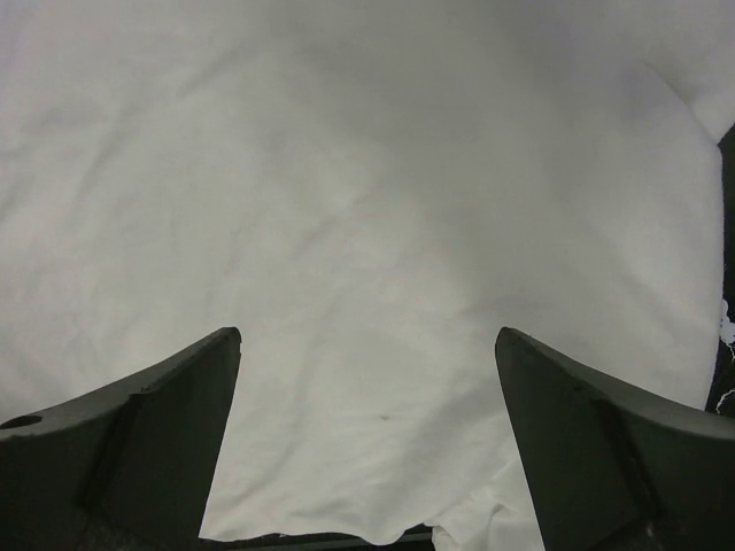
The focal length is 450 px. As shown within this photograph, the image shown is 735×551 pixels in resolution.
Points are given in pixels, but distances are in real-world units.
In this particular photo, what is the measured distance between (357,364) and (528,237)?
0.429 ft

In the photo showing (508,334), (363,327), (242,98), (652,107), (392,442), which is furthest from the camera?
(392,442)

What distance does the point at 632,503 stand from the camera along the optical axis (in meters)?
0.07

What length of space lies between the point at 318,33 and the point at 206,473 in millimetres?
175

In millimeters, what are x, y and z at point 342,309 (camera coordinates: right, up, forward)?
(-17, -17, 264)

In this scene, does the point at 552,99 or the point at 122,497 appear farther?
the point at 552,99

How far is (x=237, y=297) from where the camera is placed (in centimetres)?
27.7

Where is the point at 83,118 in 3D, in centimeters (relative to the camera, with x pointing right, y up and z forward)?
(-15.5, 8.7, 23.8)

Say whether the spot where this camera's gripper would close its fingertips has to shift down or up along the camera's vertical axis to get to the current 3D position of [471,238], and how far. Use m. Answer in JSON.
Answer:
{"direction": "up", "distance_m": 0.040}

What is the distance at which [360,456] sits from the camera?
330 mm

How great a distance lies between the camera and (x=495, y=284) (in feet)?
0.77

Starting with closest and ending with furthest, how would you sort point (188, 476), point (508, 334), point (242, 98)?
1. point (188, 476)
2. point (508, 334)
3. point (242, 98)

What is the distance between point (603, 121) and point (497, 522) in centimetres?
28.5

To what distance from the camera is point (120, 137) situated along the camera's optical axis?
0.24 m

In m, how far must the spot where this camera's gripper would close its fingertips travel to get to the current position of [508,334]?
0.04

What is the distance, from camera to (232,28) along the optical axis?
0.20 meters

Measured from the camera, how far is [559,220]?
0.21m

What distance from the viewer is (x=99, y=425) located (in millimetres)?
74

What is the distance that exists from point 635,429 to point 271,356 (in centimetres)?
25.1

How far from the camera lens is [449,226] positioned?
0.22m

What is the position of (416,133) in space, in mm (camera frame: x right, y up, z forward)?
(20, 67, 205)

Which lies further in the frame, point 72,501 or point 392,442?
point 392,442

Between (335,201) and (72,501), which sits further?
(335,201)

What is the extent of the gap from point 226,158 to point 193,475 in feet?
0.55

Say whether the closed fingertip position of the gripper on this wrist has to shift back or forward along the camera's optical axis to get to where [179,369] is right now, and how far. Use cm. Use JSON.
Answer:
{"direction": "back", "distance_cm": 4.3}

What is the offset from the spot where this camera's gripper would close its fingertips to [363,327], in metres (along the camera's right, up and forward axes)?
(-0.003, -0.009, 0.119)

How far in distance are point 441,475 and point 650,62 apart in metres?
0.28
